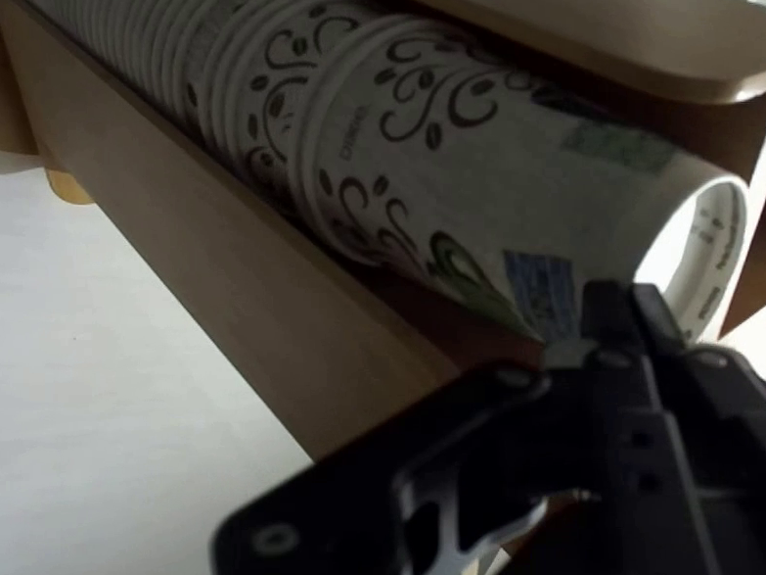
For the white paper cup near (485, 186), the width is 6.7 cm.
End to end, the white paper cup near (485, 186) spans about 14.1 cm.
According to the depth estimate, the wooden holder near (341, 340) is 21.6 cm from the camera.
